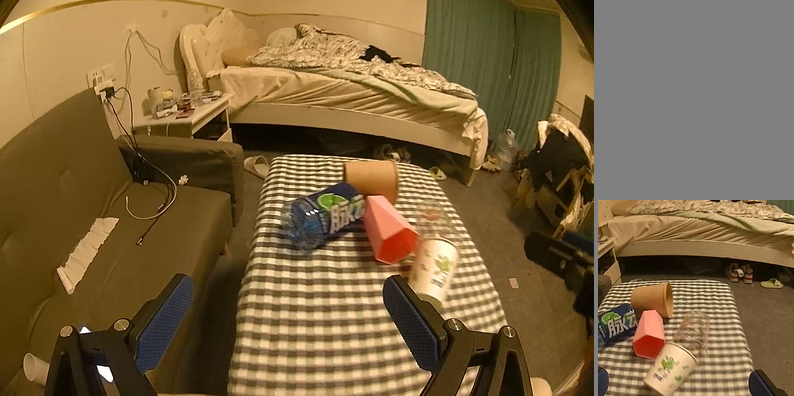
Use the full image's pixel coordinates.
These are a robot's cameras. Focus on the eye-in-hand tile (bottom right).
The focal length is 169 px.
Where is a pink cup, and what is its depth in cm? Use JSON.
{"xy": [649, 338], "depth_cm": 30.6}
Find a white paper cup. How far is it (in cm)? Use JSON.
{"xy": [670, 369], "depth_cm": 25.9}
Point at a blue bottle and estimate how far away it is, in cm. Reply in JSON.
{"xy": [614, 326], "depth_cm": 34.4}
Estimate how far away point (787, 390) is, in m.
0.74
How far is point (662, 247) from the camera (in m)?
1.33
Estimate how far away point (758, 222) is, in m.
1.06
